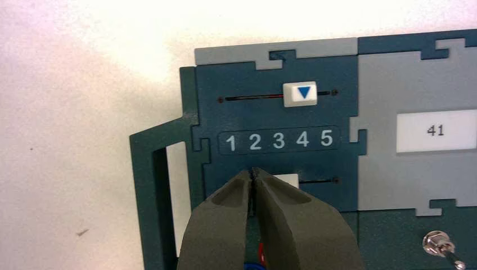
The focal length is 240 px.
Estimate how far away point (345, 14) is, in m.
0.22
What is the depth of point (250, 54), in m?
0.15
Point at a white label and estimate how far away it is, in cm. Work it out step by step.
Location: (436, 130)
Edge pixels: (435, 112), (437, 150)
Span in the image = sqrt((437 - 435)^2 + (150 - 112)^2) = 38 px
Actual span ≈ 2.5 cm
Distance = focal length * actual span / span in the image = 240 * 2.5 / 38 = 15.8 cm
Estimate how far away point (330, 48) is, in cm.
14.7
